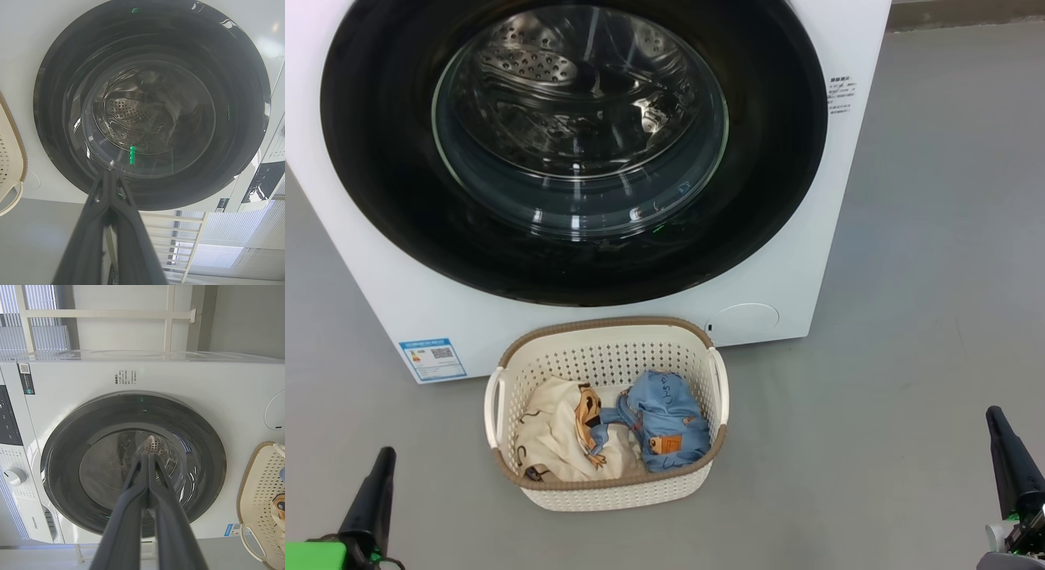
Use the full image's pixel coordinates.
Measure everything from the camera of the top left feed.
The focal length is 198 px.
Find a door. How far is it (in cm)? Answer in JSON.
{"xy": [243, 80], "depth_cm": 33.1}
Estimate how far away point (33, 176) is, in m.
0.595
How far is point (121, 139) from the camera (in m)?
0.519
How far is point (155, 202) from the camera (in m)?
0.501
